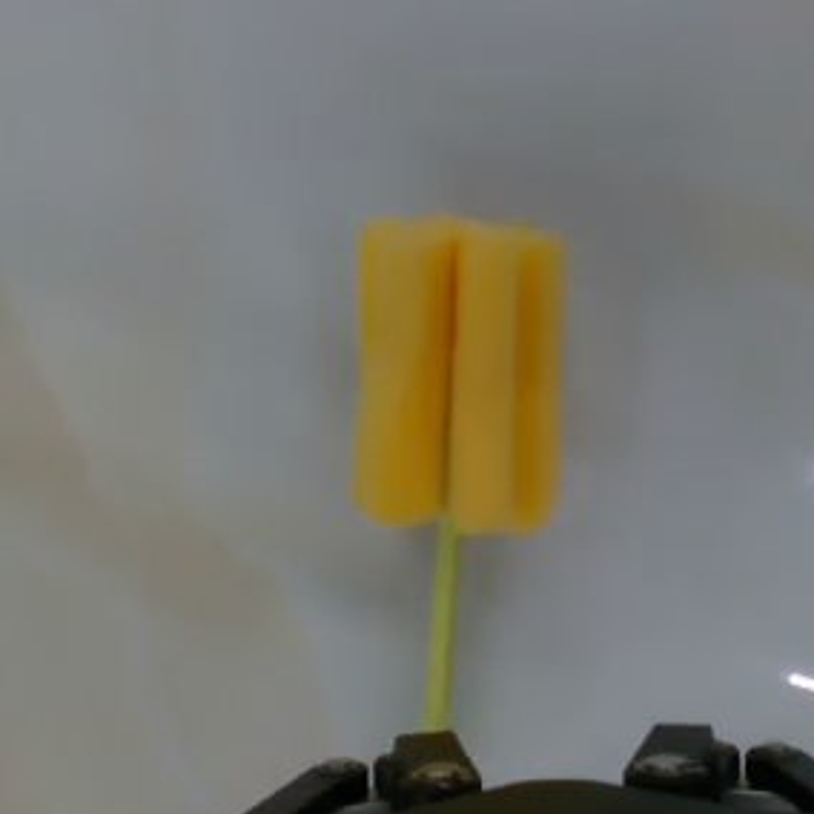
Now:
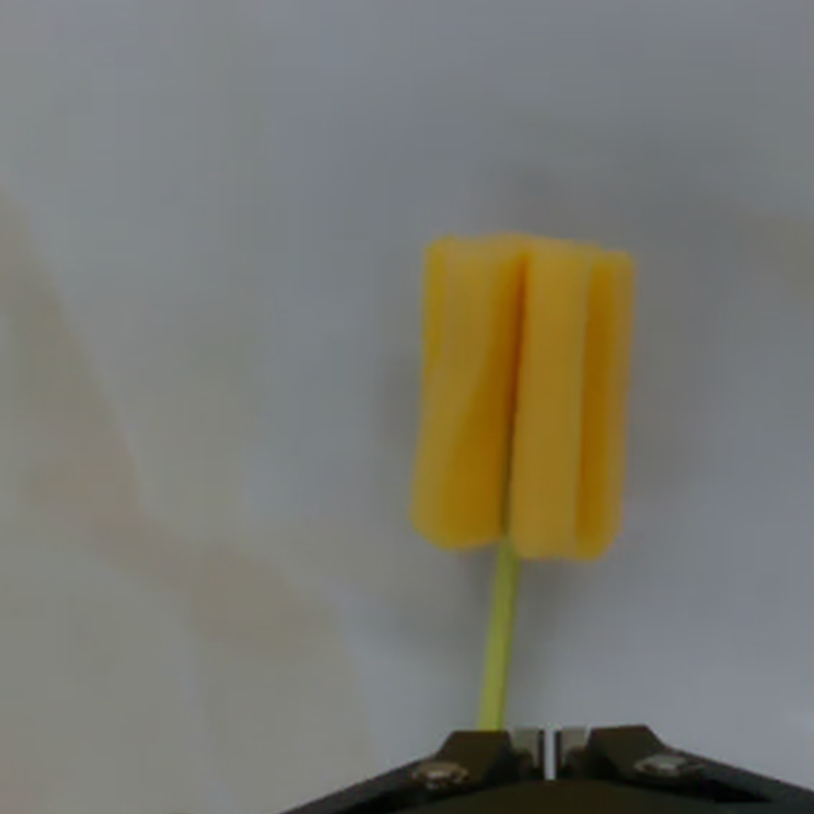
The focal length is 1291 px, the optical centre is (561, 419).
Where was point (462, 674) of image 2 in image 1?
[407, 651]
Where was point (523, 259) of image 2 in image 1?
[453, 243]
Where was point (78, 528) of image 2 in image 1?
[28, 505]
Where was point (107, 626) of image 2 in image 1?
[60, 599]
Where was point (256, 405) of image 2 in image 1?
[199, 381]
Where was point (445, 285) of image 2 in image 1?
[379, 267]
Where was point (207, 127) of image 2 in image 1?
[142, 103]
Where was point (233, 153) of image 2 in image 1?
[168, 129]
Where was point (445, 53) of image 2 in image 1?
[379, 24]
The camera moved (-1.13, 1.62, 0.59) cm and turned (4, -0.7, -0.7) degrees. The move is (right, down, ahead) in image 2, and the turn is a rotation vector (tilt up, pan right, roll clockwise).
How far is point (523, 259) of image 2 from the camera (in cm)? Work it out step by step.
Match in image 1: (453, 243)
Lens distortion: small
Without the rotation = (453, 243) rotated by (-4, 0.7, 0.7) degrees = (471, 333)
Shift in y = 333 - 259 = 74 px
Pixels from centre = 333 - 419 = -86 px
Depth = (focal length * move down - pixels from centre * move ahead) / shift = (1291 * 1.62 - (-86) * 0.59) / 74 = (2091.42 - (-50.74)) / 74 = 2142.16 / 74 = 28.9 cm
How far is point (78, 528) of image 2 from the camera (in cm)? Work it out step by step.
Match in image 1: (28, 505)
Lens distortion: small
Without the rotation = (28, 505) rotated by (-4, 0.7, 0.7) degrees = (41, 589)
Shift in y = 589 - 528 = 61 px
Pixels from centre = 589 - 419 = 170 px
Depth = (focal length * move down - pixels from centre * move ahead) / shift = (1291 * 1.62 - 170 * 0.59) / 61 = (2091.42 - 100.3) / 61 = 1991.12 / 61 = 32.6 cm
